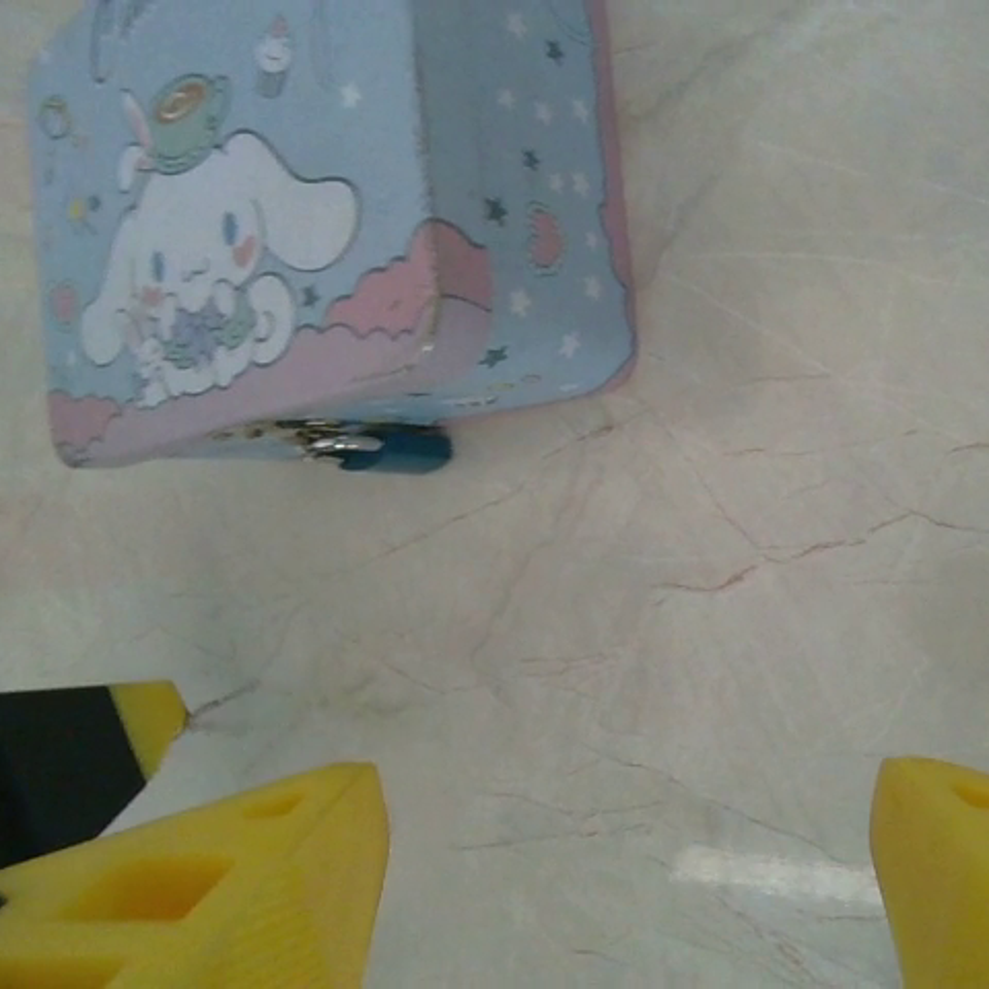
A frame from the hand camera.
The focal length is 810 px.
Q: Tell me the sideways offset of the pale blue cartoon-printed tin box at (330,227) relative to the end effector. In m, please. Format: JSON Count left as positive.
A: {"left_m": 0.061}
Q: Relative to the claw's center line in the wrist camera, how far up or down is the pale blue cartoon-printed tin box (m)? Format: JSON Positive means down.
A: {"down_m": -0.048}
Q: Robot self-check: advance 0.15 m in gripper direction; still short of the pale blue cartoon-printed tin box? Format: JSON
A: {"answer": false}
